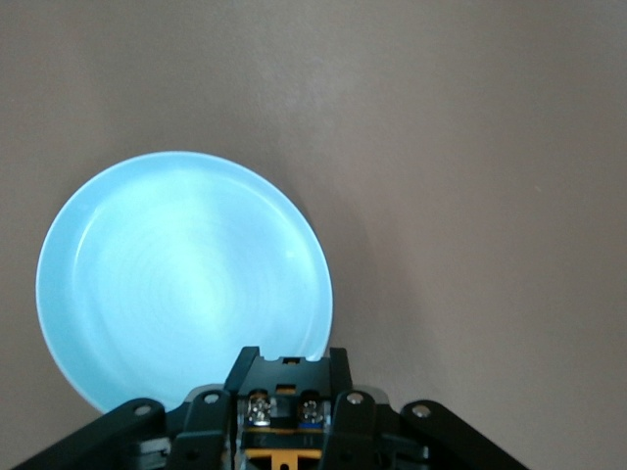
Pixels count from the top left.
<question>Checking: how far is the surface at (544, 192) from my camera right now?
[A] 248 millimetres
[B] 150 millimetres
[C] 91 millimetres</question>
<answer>A</answer>
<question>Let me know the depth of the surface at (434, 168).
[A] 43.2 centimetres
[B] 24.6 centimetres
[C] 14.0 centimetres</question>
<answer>B</answer>
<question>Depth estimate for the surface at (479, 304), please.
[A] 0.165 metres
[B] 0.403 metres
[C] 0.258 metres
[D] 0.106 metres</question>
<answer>C</answer>
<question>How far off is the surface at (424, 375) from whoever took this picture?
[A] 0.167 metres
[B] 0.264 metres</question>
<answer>B</answer>
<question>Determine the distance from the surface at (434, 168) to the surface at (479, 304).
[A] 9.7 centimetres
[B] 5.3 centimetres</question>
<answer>A</answer>
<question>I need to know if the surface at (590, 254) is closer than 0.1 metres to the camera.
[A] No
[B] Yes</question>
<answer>A</answer>
